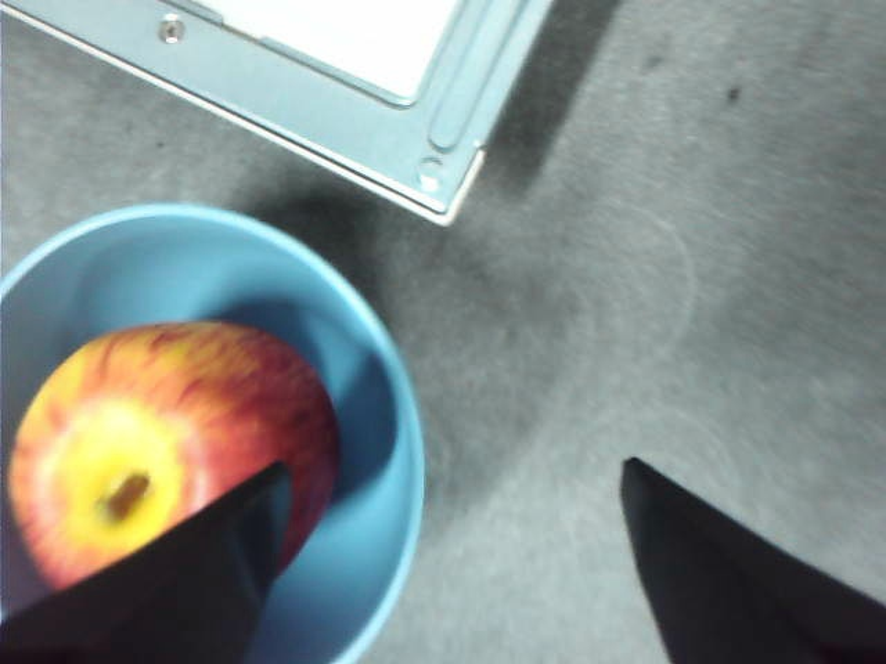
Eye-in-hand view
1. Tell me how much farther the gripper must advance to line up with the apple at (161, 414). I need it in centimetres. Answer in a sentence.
In the gripper's forward direction, the gap from the tips to the apple at (161, 414) measures 1.4 cm.
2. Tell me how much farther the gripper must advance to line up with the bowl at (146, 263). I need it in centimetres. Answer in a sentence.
In the gripper's forward direction, the gap from the tips to the bowl at (146, 263) measures 5.9 cm.
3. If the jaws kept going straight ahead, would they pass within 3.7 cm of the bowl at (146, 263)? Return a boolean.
false
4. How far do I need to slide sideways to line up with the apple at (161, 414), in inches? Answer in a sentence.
The lateral shift required before the jaws line up with the apple at (161, 414) is 2.5 in left.
